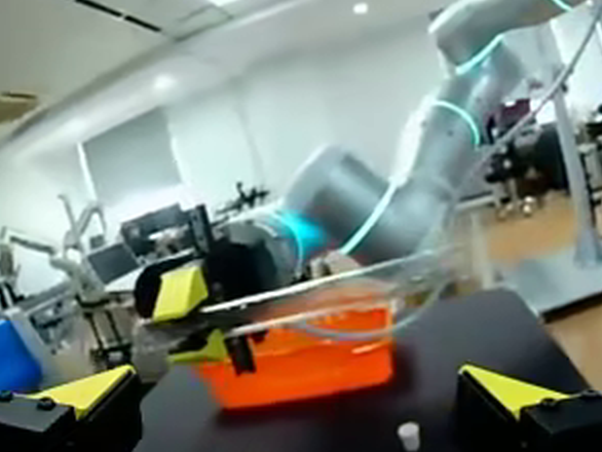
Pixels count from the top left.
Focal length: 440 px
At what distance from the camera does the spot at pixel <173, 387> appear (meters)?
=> I'd say 0.763 m.
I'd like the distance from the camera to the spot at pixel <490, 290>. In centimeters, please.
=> I'd estimate 77.0 cm.
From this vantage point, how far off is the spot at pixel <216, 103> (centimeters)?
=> I'd estimate 542.6 cm.
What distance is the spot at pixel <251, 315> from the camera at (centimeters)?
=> Looks like 25.0 cm.
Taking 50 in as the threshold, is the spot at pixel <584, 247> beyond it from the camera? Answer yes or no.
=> Yes.
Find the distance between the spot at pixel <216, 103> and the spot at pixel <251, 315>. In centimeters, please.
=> My estimate is 552.9 cm.
